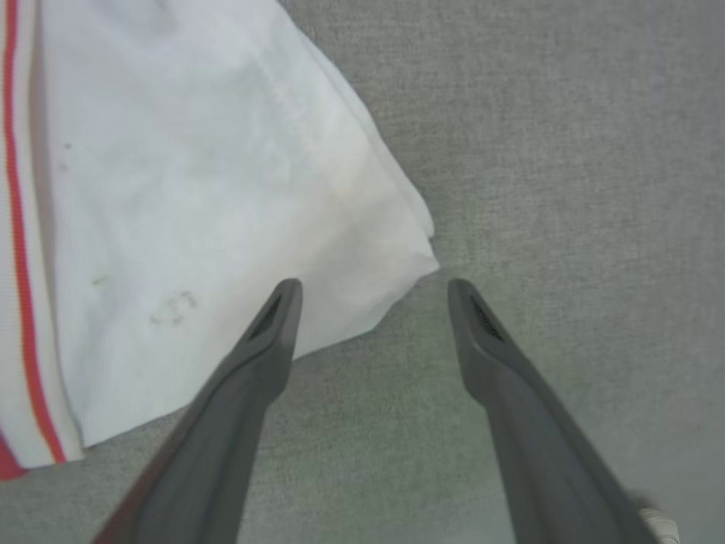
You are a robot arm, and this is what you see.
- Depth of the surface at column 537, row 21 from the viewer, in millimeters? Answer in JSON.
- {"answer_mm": 118}
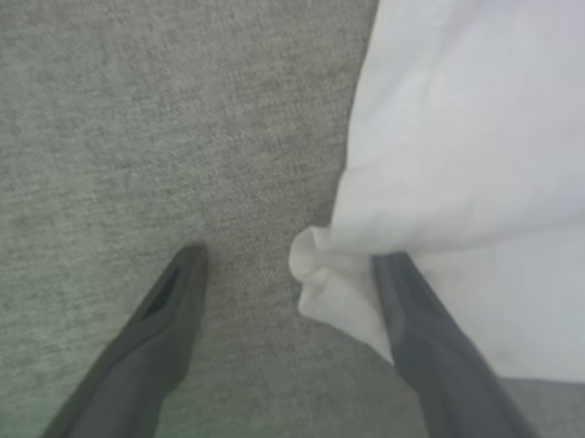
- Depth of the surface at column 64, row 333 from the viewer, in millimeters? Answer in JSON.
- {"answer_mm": 92}
